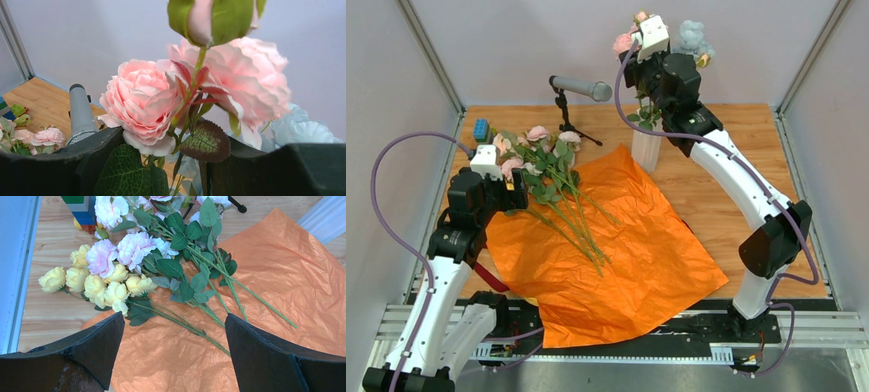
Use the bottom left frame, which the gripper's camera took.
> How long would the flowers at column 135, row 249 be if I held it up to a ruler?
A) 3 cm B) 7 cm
B
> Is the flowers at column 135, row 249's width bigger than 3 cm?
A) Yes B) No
A
